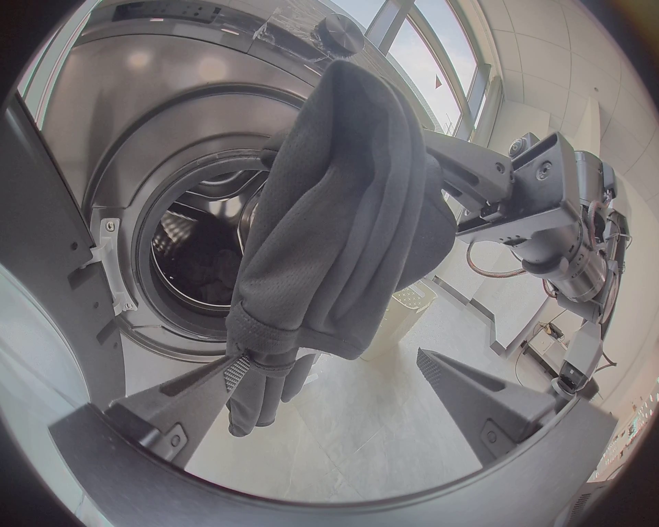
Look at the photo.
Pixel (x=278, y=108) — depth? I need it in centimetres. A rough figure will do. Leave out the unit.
15
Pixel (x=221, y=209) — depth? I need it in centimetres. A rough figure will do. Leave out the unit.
41
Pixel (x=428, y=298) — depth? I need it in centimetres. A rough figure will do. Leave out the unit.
83
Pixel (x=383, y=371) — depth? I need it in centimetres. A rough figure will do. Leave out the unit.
71
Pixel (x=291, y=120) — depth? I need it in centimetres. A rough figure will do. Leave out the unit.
16
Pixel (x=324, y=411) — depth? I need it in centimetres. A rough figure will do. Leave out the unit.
48
